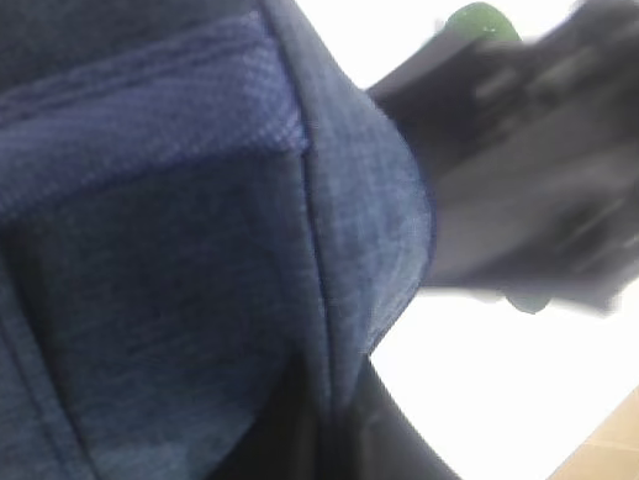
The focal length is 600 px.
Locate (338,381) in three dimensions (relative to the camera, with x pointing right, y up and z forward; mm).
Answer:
(3, -23, 100)

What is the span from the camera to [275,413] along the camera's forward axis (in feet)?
0.304

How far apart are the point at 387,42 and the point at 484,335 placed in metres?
0.173

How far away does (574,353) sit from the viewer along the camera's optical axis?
0.391 metres

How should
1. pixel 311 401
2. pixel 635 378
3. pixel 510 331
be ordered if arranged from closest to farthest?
pixel 311 401
pixel 510 331
pixel 635 378

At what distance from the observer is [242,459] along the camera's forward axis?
0.080m

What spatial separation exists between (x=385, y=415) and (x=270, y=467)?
0.021 meters

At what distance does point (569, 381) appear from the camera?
390 mm

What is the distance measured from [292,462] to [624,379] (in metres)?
0.403

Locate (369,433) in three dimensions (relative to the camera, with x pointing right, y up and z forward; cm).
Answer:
(0.7, -2.8, 8.7)

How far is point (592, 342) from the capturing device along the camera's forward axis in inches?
15.68

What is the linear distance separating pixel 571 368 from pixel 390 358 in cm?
14.1

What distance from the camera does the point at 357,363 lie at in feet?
0.333

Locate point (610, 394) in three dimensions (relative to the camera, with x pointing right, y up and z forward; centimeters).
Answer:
(19.5, -10.3, 41.1)

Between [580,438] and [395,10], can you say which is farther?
[580,438]

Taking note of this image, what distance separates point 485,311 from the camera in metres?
0.353

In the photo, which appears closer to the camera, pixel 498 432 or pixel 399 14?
pixel 399 14

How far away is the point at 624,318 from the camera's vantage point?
41.1 centimetres

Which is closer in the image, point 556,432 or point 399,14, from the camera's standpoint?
point 399,14

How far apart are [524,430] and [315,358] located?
0.316 m

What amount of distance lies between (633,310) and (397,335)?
0.193 m

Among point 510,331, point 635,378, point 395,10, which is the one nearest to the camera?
point 395,10

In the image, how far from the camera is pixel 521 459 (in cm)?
37.5
